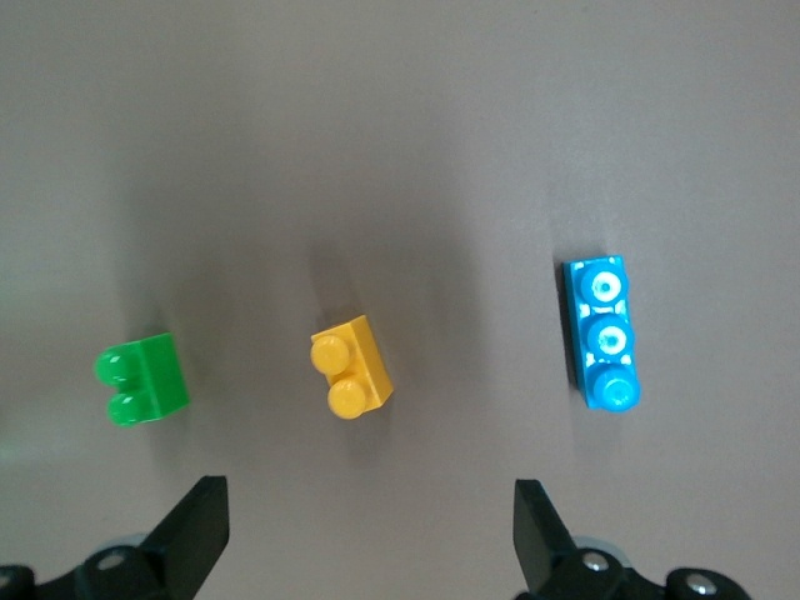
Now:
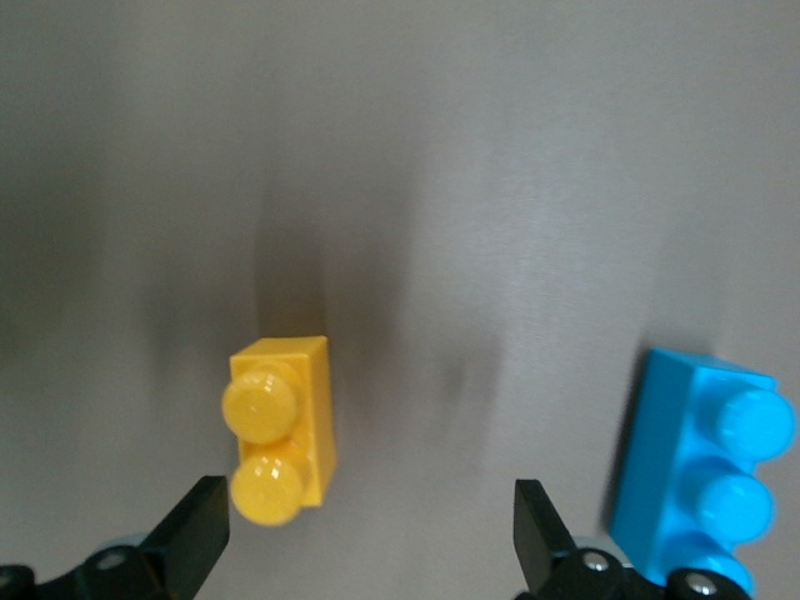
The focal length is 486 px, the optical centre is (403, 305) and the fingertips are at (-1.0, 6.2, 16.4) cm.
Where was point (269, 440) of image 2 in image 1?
[339, 371]
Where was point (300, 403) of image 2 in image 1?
[352, 349]
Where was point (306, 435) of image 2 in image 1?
[361, 367]
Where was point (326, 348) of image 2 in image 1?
[366, 321]
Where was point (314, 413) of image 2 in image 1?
[363, 355]
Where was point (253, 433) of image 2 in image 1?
[329, 368]
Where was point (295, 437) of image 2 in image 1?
[356, 369]
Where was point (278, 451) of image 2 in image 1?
[347, 377]
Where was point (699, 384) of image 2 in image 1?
[573, 272]
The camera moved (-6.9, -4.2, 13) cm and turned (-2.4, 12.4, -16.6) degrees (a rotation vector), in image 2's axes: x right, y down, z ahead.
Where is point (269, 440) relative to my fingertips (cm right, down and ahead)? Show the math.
In image 1: (339, 371)
Lens distortion: small
Without the rotation = (339, 371) rotated by (2.4, -12.4, 16.6) degrees = (215, 316)
Shift in y = 316 − 440 = -124 px
Pixels from centre = 316 − 305 = 11 px
Depth = (focal length × move down − pixels from centre × move ahead) ÷ shift = (486 × (-4.2) − 11 × 13) ÷ (-124) = (-2041.2 − 143) ÷ (-124) = -2184.2 ÷ (-124) = 17.6 cm
Right of the camera = (x − centre x) × depth ÷ focal length = (269 − 403) × 17.6 ÷ 486 = -4.9 cm
Down from the camera = (y − centre y) × depth ÷ focal length = (440 − 305) × 17.6 ÷ 486 = 4.9 cm
From the fingertips = (right, down, depth) − fingertips = (-4.9, 4.9, 17.6) − (-1.0, 6.2, 16.4) = (-3.9, -1.3, 1.2) cm
Would the fingertips close on that exact spot? maybe
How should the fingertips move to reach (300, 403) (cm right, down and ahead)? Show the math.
In image 1: (352, 349)
Lens distortion: small
Without the rotation = (352, 349) rotated by (2.4, -12.4, 16.6) degrees = (235, 298)
Shift in y = 298 − 403 = -105 px
Pixels from centre = 298 − 305 = -7 px
Depth = (focal length × move down − pixels from centre × move ahead) ÷ shift = (486 × (-4.2) − (-7) × 13) ÷ (-105) = (-2041.2 − (-91)) ÷ (-105) = -1950.2 ÷ (-105) = 18.6 cm
Right of the camera = (x − centre x) × depth ÷ focal length = (300 − 403) × 18.6 ÷ 486 = -3.9 cm
Down from the camera = (y − centre y) × depth ÷ focal length = (403 − 305) × 18.6 ÷ 486 = 3.8 cm
From the fingertips = (right, down, depth) − fingertips = (-3.9, 3.8, 18.6) − (-1.0, 6.2, 16.4) = (-2.9, -2.4, 2.2) cm
Would the fingertips close on that exact spot? no
